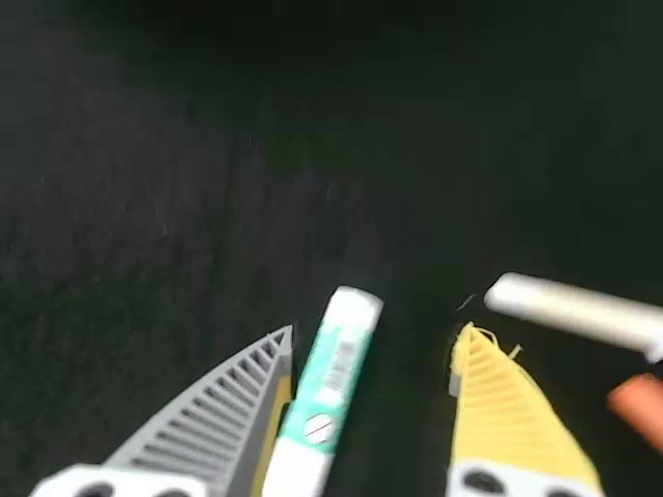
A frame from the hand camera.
Are the camera and the white pen @ [575, 309] separated by more than 37 centimeters? Yes or no? Answer: no
Are the camera and the spot at [44, 413] separated by more than 13 centimeters? Yes or no? Answer: yes
Are the camera and the spot at [350, 28] separated by more than 10 centimeters? Yes or no? Answer: yes
Are the camera and the spot at [383, 446] separated by more than 14 centimeters? Yes or no? Answer: yes
Are the camera and the spot at [558, 72] separated by more than 10 centimeters? Yes or no? Answer: yes
Are the camera and the spot at [634, 393] separated by more than 10 centimeters? Yes or no? Answer: yes
